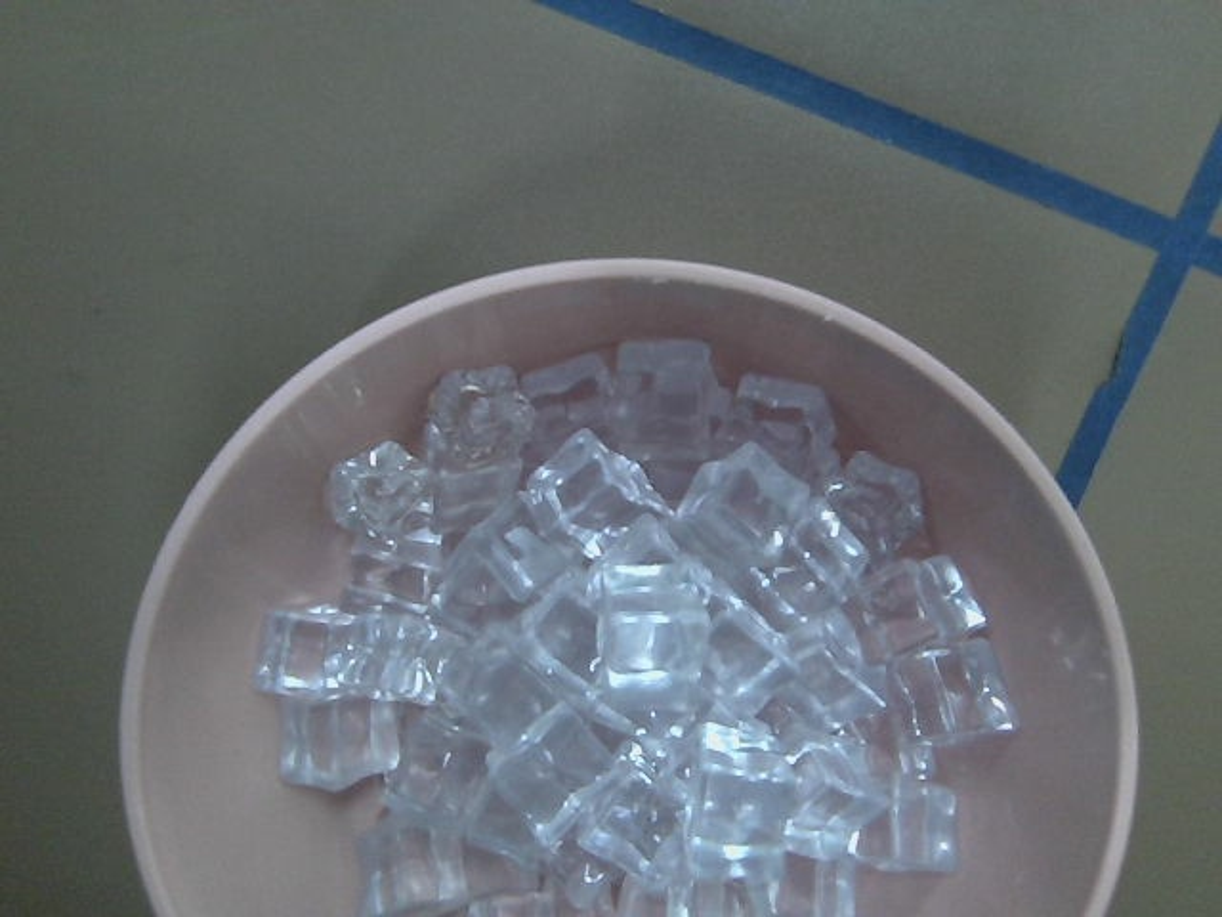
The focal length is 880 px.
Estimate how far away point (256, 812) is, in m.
0.212
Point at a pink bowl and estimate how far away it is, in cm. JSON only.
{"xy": [231, 841], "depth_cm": 20.2}
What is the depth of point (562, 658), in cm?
21.4
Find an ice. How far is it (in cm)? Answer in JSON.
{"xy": [337, 744], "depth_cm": 22.2}
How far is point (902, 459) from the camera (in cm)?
20.9
